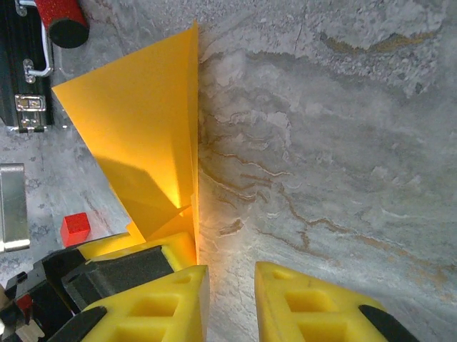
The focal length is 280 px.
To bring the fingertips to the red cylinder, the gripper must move 16.5 cm left, 8.7 cm up and 24.7 cm forward.
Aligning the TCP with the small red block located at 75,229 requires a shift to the left.
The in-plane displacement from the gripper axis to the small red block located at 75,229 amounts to 22.4 cm left and 17.7 cm down.
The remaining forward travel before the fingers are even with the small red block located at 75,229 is 26.0 cm.
